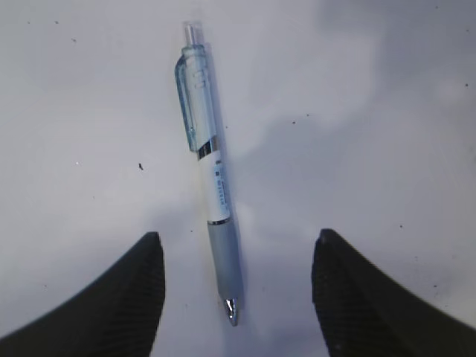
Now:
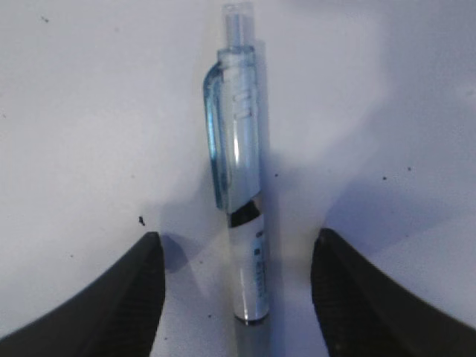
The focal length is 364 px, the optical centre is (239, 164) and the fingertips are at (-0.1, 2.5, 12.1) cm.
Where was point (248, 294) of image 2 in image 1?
[214, 203]
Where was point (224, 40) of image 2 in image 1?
[185, 43]
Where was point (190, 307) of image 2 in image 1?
[177, 225]
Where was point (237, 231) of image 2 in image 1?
[203, 162]
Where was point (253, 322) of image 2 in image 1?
[219, 222]
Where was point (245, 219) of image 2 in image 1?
[207, 152]
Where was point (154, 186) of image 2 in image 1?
[145, 141]
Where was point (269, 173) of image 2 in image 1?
[221, 125]
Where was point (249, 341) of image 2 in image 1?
[218, 236]
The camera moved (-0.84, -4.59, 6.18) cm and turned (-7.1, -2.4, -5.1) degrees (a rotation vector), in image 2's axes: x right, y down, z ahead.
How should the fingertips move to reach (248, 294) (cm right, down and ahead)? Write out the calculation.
Match in image 1: (214, 203)
Lens distortion: small
Corrected for the turn = (214, 203) rotated by (7.1, 2.4, 5.1) degrees = (228, 156)
Disparity in y = 156 - 294 = -138 px
Pixels from centre = 156 - 164 = -8 px
Depth = (focal length × move down - pixels from centre × move ahead) / disparity = (364 × (-4.59) - (-8) × 6.18) / (-138) = (-1670.76 - (-49.44)) / (-138) = -1621.32 / (-138) = 11.7 cm
Right of the camera = (x - centre x) × depth / focal length = (248 - 239) × 11.7 / 364 = 0.3 cm
Down from the camera = (y - centre y) × depth / focal length = (294 - 164) × 11.7 / 364 = 4.2 cm
Offset = (right, down, depth) - fingertips = (0.3, 4.2, 11.7) - (-0.1, 2.5, 12.1) = (0.4, 1.7, -0.4) cm
Between the fingers? maybe
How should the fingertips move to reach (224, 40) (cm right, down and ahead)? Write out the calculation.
Match in image 1: (185, 43)
Lens distortion: small
Corrected for the turn = (185, 43) rotated by (7.1, 2.4, 5.1) degrees = (212, -13)
Disparity in y = -13 - 40 = -53 px
Pixels from centre = -13 - 164 = -177 px
Depth = (focal length × move down - pixels from centre × move ahead) / disparity = (364 × (-4.59) - (-177) × 6.18) / (-53) = (-1670.76 - (-1093.86)) / (-53) = -576.9 / (-53) = 10.9 cm
Right of the camera = (x - centre x) × depth / focal length = (224 - 239) × 10.9 / 364 = -0.4 cm
Down from the camera = (y - centre y) × depth / focal length = (40 - 164) × 10.9 / 364 = -3.7 cm
Offset = (right, down, depth) - fingertips = (-0.4, -3.7, 10.9) - (-0.1, 2.5, 12.1) = (-0.3, -6.2, -1.2) cm
Between the fingers? no
